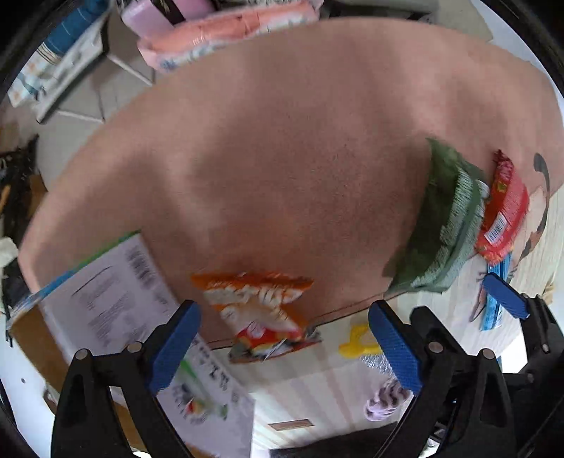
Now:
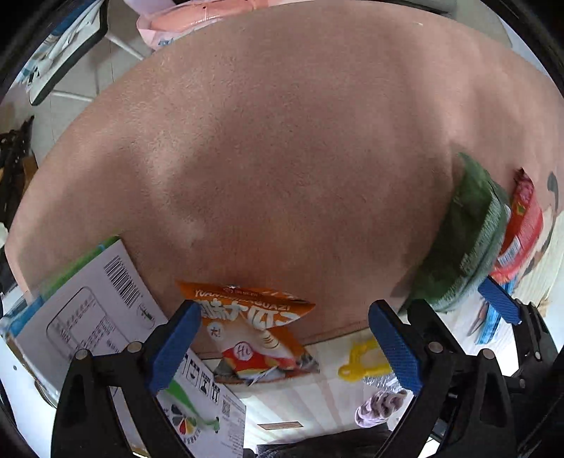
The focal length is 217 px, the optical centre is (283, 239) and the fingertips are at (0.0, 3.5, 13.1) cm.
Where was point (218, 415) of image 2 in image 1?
[227, 402]
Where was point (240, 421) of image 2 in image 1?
[249, 413]
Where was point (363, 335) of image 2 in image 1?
[361, 317]
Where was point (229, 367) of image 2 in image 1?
[244, 346]
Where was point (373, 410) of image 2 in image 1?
[382, 401]
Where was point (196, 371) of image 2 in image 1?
[205, 358]
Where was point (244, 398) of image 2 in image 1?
[252, 392]
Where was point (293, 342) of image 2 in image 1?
[298, 316]
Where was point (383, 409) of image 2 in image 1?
[391, 399]
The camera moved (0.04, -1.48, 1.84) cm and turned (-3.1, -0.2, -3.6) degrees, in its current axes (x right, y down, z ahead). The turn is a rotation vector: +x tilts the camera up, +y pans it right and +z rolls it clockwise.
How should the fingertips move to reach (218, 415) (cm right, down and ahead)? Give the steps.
Same point in image 1: (227, 402)
Lens distortion: too large to triangulate
Estimated depth: about 14.2 cm
Right of the camera: about -5.9 cm
Down from the camera: about 16.0 cm
From the fingertips = (right, down, depth) - fingertips = (-5.9, 16.0, 14.2) - (0.0, 3.5, 13.1) = (-5.9, 12.5, 1.1) cm
Between the fingers? no
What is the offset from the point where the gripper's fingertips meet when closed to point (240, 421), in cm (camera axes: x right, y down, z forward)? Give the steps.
Same point in image 1: (249, 413)
Lens distortion: too large to triangulate
Estimated depth: about 17.2 cm
Right of the camera: about -4.7 cm
Down from the camera: about 20.0 cm
From the fingertips = (right, down, depth) - fingertips = (-4.7, 20.0, 17.2) - (0.0, 3.5, 13.1) = (-4.7, 16.5, 4.1) cm
Between the fingers? no
